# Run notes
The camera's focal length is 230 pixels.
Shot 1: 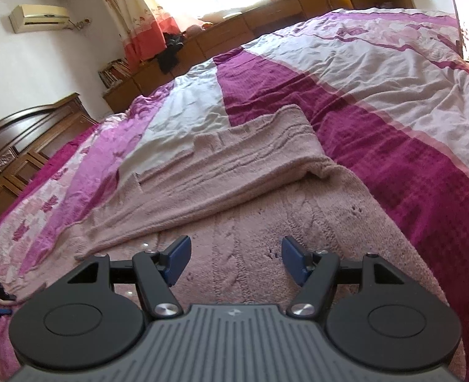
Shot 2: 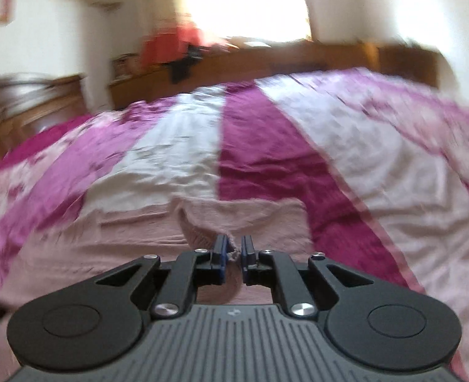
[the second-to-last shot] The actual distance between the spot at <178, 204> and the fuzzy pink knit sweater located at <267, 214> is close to 131 millimetres.
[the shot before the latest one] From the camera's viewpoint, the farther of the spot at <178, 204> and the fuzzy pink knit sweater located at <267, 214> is the spot at <178, 204>.
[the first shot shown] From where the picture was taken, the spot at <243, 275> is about 165 millimetres away.
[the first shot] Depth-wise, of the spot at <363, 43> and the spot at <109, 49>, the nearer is the spot at <363, 43>.
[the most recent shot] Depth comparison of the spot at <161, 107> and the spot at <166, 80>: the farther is the spot at <166, 80>.
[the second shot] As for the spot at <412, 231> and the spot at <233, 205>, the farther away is the spot at <233, 205>.
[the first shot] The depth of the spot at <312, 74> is 397 millimetres.
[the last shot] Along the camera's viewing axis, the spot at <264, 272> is 94 millimetres out.
